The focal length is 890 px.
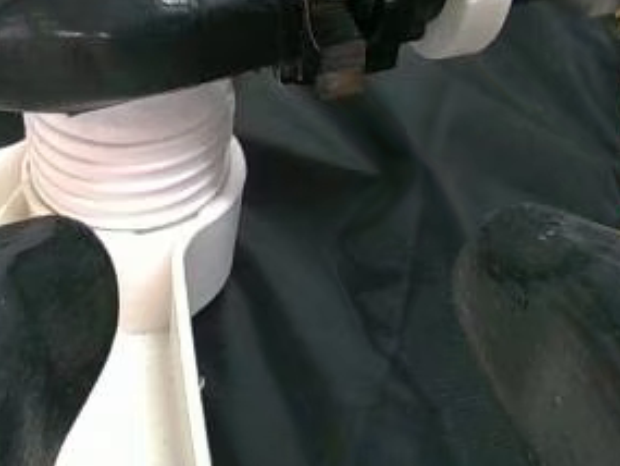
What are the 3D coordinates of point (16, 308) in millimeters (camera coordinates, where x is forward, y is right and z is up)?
(74, -25, -6)

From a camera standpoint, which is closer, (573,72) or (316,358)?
(316,358)

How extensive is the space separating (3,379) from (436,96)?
24.0 centimetres

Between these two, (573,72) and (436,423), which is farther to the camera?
(573,72)

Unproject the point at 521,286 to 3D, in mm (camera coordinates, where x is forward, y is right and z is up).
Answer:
(90, 20, -5)

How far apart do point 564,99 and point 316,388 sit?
148 mm

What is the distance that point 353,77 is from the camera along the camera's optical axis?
18.0cm

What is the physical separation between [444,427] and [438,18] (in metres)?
0.088

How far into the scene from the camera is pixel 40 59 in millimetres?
149

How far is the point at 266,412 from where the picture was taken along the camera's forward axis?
0.199 meters

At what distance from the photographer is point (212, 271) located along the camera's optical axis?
21.0 centimetres

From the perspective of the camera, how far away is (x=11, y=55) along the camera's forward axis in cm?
15.0

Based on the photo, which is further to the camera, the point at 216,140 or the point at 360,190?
the point at 360,190

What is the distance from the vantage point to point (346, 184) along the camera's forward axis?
257 millimetres

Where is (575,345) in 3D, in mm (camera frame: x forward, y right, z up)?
(79, 22, -9)

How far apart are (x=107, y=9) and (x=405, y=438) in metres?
0.111

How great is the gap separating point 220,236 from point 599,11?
98 mm

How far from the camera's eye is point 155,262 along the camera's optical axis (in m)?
0.193

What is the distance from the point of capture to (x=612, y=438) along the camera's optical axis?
0.073 meters

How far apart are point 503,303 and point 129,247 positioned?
4.48 inches

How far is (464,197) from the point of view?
0.259 meters
